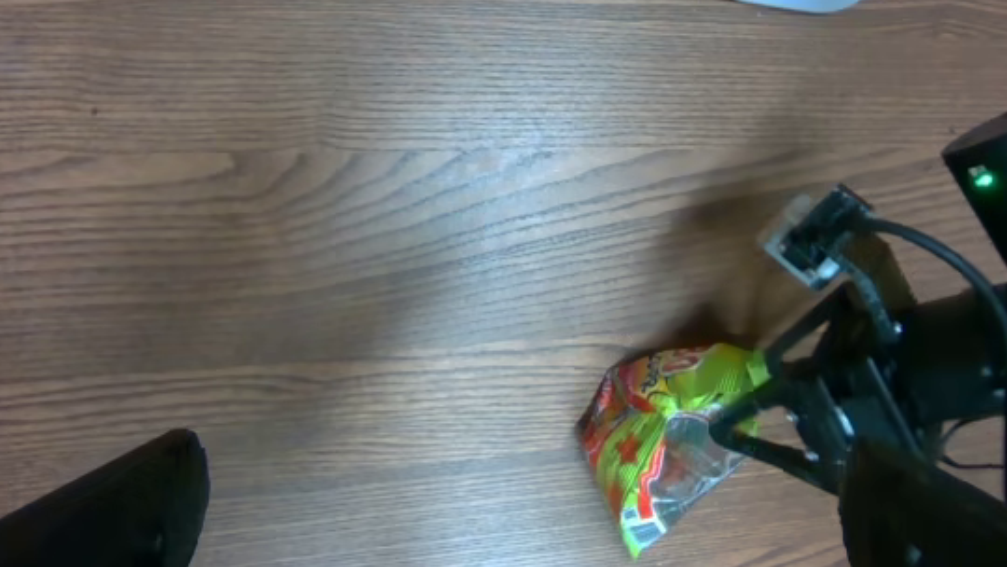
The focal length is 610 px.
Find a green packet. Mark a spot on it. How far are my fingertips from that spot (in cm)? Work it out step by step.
Where the fingertips would meet: pixel (511, 465), depth ~ 9.5 cm
Green packet: pixel (653, 454), depth ~ 34.3 cm
Ahead = object depth - fingertip depth = 34.3 - 9.5 = 24.8 cm
Right of the fingertips ~ 7.8 cm
Down from the fingertips ~ 8.1 cm
Total distance = sqrt(ahead**2 + right**2 + down**2) = sqrt(24.8**2 + 7.8**2 + 8.1**2) = 27.2 cm
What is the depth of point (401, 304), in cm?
36.4
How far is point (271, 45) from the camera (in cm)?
34.0
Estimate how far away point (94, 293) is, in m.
0.328
